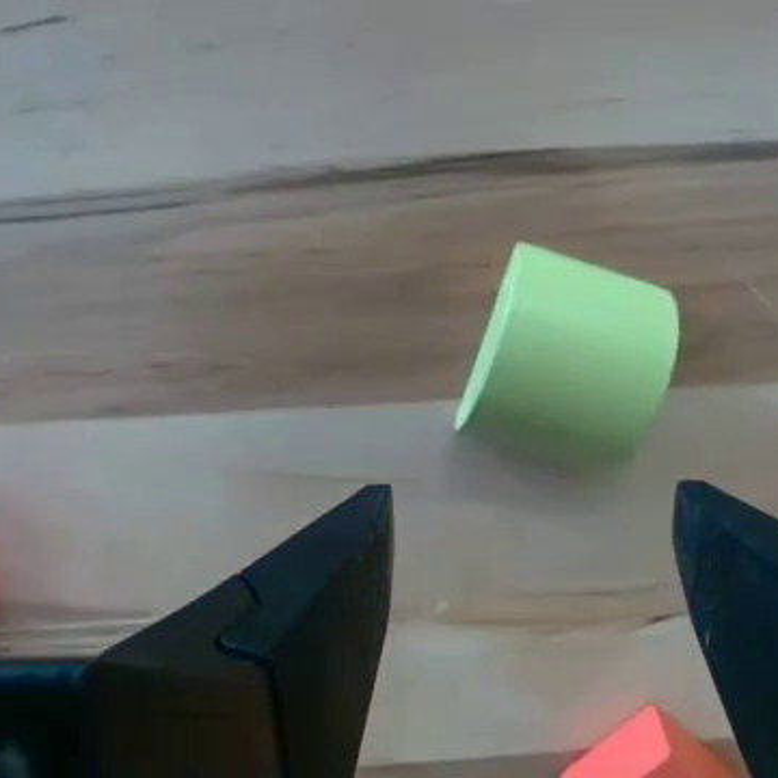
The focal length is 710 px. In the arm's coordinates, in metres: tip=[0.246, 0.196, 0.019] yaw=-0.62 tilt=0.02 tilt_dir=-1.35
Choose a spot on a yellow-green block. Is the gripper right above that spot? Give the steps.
Yellow-green block: at (565, 390)
Going straight down, the gripper lands at: (530, 451)
Error right in the image ~ 0.005 m
Error up in the image ~ 0.013 m
Image right, in the arm's axes = (cos(yaw), sin(yaw)) = (cos(-0.62), sin(-0.62)) = (0.814, -0.581)
Image up, in the arm's axes = (-sin(yaw), cos(yaw)) = (0.581, 0.814)
Move = error right * image right + error up * image up = 0.005 * (0.814, -0.581) + 0.013 * (0.581, 0.814) = (0.012, 0.008) m
Goal = tip + move = (0.246, 0.196) + (0.012, 0.008) = (0.258, 0.204) m
Length of the move = sqrt(0.012**2 + 0.008**2) = 0.014 m
Lined up (within 0.02 m)? 0.014 < 0.02, so yes
